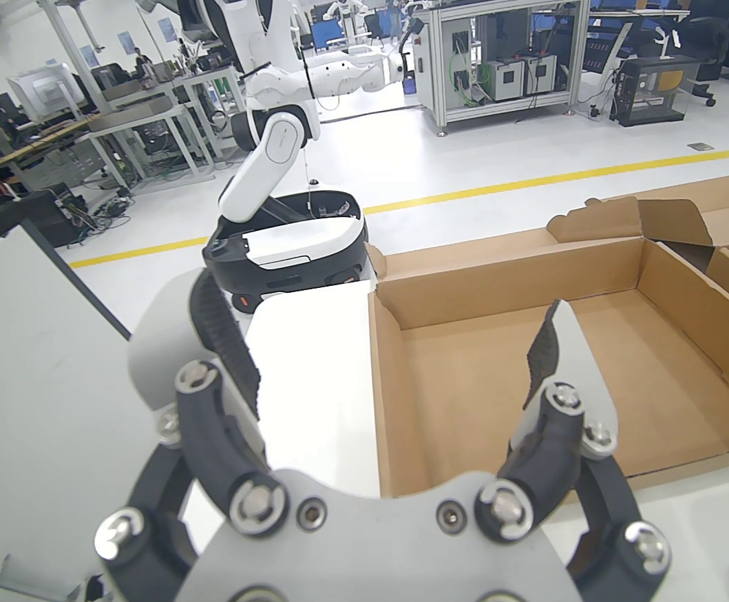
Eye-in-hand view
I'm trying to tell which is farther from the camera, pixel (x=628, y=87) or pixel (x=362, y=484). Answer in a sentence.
Comparing pixel (x=362, y=484) and pixel (x=628, y=87), the more distant object is pixel (x=628, y=87).
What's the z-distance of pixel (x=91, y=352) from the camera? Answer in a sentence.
The range from the camera to pixel (x=91, y=352) is 466 millimetres.
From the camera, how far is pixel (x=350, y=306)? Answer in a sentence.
Pixel (x=350, y=306) sits 461 millimetres from the camera.
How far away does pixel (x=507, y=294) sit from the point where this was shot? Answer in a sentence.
Relative to the camera, pixel (x=507, y=294) sits at a depth of 377 millimetres.
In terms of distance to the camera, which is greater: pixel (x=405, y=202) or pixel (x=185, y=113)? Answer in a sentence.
Seen from the camera, of pixel (x=405, y=202) and pixel (x=185, y=113) the further one is pixel (x=185, y=113).
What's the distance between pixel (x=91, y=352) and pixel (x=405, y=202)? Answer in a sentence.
Measured in 3D, the distance from pixel (x=91, y=352) to pixel (x=405, y=202) is 1887 millimetres.
